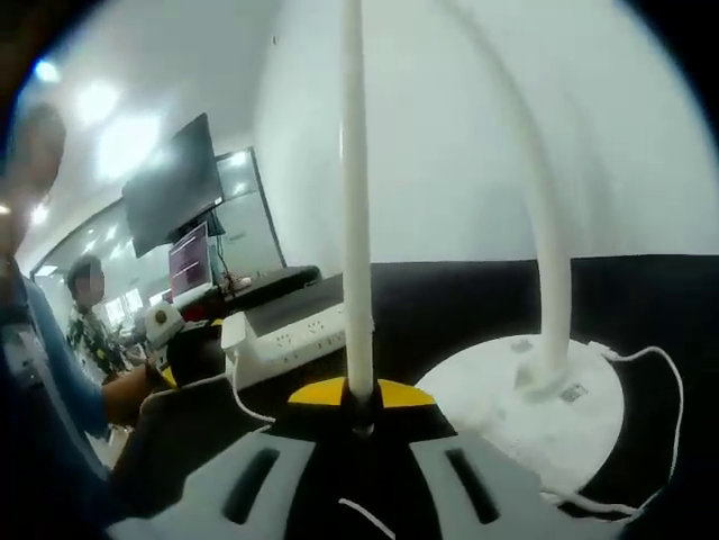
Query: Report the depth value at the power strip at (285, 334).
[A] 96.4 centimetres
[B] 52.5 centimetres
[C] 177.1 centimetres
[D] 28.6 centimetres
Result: D
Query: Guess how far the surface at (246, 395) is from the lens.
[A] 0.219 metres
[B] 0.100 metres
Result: A
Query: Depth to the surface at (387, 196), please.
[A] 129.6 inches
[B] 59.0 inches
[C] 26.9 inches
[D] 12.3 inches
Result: C
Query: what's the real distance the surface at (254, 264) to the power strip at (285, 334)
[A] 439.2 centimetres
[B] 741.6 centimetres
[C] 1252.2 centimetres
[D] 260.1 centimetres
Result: D
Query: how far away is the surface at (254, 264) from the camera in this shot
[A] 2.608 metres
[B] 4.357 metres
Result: A
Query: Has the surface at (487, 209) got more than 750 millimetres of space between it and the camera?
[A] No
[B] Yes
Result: A
